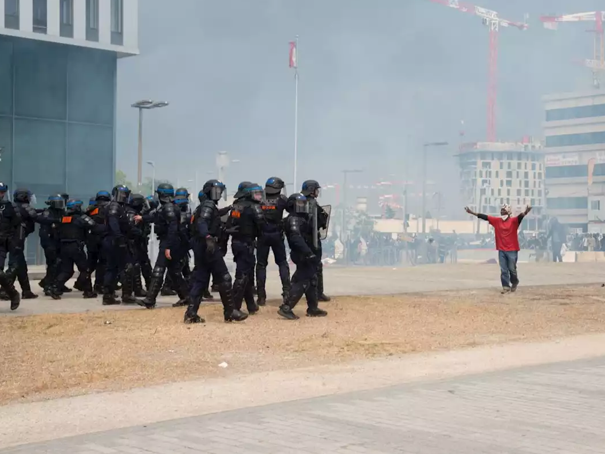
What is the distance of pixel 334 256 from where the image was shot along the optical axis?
140ft

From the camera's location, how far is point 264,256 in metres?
14.2

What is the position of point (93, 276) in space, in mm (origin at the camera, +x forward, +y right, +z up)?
(21479, -4566, -1081)

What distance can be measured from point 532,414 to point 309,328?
546cm

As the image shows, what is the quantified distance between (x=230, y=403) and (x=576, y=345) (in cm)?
496

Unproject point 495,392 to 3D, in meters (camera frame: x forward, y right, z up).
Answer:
(7.72, 1.52, -1.31)

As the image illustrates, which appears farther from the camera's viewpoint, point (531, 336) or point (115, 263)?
point (115, 263)

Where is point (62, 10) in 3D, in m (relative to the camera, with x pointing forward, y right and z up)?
(36.25, -8.84, 7.96)

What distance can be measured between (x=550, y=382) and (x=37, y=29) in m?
30.7

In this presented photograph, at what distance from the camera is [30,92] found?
117 ft

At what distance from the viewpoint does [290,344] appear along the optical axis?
10.7 metres

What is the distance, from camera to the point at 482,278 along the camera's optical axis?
22206 millimetres

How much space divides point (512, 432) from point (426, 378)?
7.77ft

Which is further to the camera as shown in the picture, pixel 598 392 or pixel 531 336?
pixel 531 336

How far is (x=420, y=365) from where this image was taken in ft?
30.5

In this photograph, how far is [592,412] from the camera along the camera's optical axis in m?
6.92

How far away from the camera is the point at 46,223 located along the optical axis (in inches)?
637

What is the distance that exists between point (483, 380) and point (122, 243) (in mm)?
7571

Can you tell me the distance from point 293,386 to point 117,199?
7491mm

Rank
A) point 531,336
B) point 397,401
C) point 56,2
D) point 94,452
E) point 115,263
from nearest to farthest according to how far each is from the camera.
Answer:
point 94,452 → point 397,401 → point 531,336 → point 115,263 → point 56,2

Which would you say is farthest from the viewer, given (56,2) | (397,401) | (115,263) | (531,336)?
(56,2)

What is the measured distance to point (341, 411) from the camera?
22.7 ft

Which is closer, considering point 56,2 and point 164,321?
point 164,321
